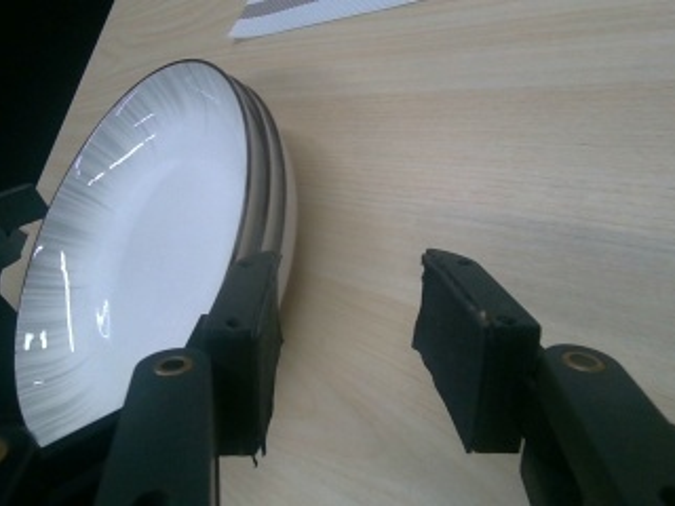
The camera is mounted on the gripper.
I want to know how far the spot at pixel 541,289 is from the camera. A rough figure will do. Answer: 5 inches.
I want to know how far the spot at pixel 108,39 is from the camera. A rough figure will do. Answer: 17 inches.
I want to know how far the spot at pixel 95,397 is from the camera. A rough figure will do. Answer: 8 inches.
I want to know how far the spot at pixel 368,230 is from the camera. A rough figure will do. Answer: 7 inches.
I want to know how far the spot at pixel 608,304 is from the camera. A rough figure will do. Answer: 5 inches.
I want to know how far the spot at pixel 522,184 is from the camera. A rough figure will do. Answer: 6 inches.
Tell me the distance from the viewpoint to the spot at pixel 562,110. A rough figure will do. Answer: 6 inches.
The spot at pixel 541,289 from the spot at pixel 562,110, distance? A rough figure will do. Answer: 2 inches.
